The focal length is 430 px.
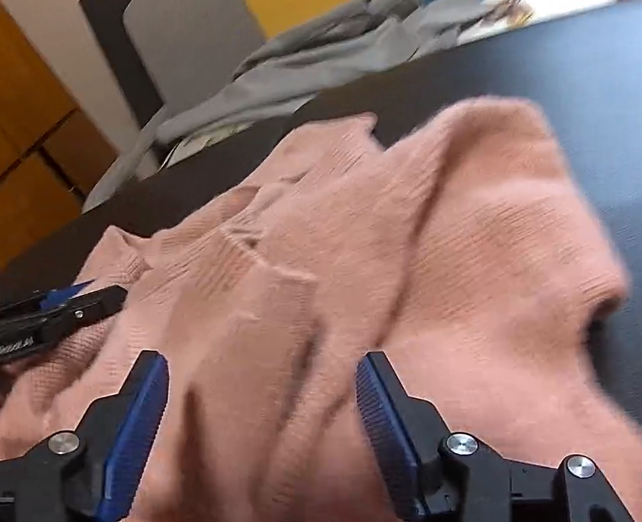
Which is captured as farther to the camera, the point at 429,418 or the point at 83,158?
the point at 83,158

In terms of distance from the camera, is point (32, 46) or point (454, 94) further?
point (32, 46)

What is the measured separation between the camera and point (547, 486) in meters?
0.069

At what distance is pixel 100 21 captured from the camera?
108.7cm

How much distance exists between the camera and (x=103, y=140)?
1.568 m

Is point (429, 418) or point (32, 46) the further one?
point (32, 46)

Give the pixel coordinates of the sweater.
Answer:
[400,245]

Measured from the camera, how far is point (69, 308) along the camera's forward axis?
21.4 cm

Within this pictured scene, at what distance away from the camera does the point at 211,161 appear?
516mm

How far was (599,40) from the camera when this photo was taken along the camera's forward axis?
307 millimetres

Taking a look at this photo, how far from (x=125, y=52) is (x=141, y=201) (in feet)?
2.991

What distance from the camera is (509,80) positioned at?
0.330 m

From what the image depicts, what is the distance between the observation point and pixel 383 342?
0.157 metres

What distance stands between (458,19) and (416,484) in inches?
31.11

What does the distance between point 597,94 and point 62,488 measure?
36.9cm

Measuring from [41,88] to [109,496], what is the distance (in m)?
1.749

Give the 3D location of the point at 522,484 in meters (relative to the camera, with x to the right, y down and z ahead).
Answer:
(0.042, 0.044, 0.071)

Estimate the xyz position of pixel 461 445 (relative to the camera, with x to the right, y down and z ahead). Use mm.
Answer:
(29, 36, 76)
